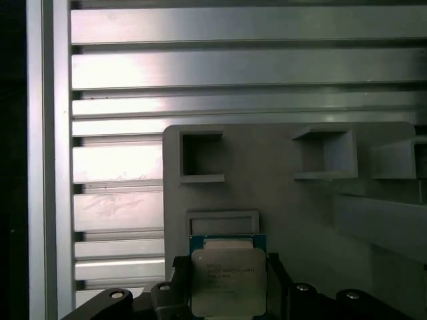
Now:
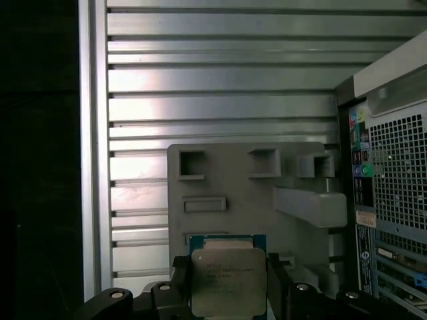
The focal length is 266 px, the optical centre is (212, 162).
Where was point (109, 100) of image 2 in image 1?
[72, 56]
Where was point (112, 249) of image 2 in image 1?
[75, 292]
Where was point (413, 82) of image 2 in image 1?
out of view
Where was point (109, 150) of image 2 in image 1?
[72, 135]
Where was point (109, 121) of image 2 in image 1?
[72, 89]
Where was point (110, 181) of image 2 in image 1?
[73, 184]
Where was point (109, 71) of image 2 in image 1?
[73, 12]
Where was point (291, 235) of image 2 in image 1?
[364, 272]
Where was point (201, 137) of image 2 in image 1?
[218, 115]
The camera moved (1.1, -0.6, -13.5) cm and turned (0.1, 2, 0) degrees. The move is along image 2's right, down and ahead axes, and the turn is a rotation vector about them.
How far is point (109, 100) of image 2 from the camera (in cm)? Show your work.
Same point in image 1: (72, 56)
Lens distortion: small
Without the rotation = (72, 56) rotated by (-0.1, -2, 0) degrees = (60, 54)
Parallax in x = 60 - 109 = -49 px
Pixels from centre = 60 - 212 = -152 px
Depth = (focal length · move right - pixels from centre · move ahead) / parallax = (266 · 1.1 - (-152) · (-13.5)) / (-49) = (292.6 - 2052) / (-49) = -1759.4 / (-49) = 35.9 cm
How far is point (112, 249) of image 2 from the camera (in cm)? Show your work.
Same point in image 1: (75, 292)
Lens distortion: small
Without the rotation = (75, 292) rotated by (-0.1, -2, 0) degrees = (63, 295)
Parallax in x = 63 - 112 = -49 px
Pixels from centre = 63 - 212 = -149 px
Depth = (focal length · move right - pixels from centre · move ahead) / parallax = (266 · 1.1 - (-149) · (-13.5)) / (-49) = (292.6 - 2011.5) / (-49) = -1718.9 / (-49) = 35.1 cm
